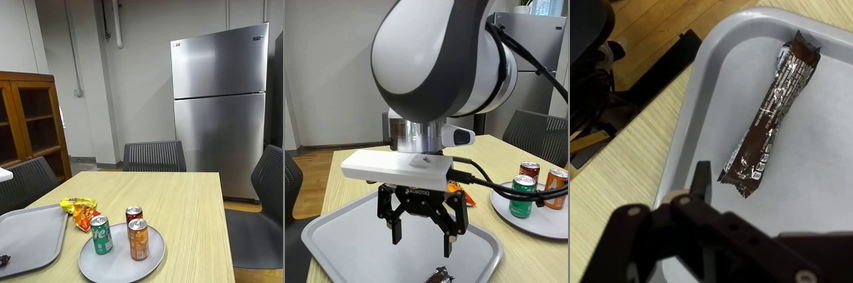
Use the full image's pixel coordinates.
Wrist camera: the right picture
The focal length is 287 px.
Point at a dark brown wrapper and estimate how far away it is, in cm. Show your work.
Position in the image: (769, 118)
Edge pixels: (735, 186), (806, 41)
Span in the image = sqrt((806 - 735)**2 + (186 - 41)**2) = 161 px
Real span ~ 13.0 cm
Distance = focal length * real span / span in the image = 287 * 13.0 / 161 = 23.2 cm
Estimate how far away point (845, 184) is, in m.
0.261
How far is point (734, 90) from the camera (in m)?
0.252
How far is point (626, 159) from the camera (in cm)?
27.6
